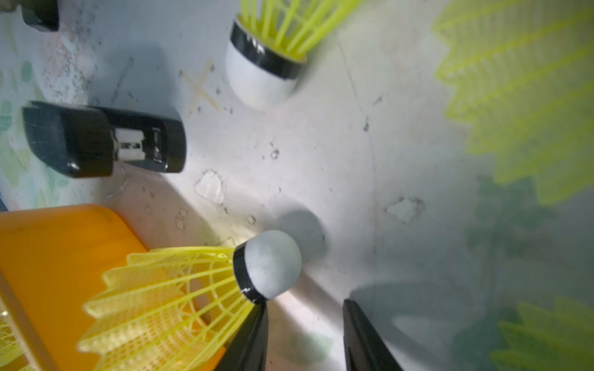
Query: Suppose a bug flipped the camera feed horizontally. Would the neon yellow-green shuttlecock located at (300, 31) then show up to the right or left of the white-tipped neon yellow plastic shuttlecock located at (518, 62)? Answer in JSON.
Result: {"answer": "right"}
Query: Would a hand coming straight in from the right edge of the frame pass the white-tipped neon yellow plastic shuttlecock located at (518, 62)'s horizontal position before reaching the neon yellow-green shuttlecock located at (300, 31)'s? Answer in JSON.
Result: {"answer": "yes"}
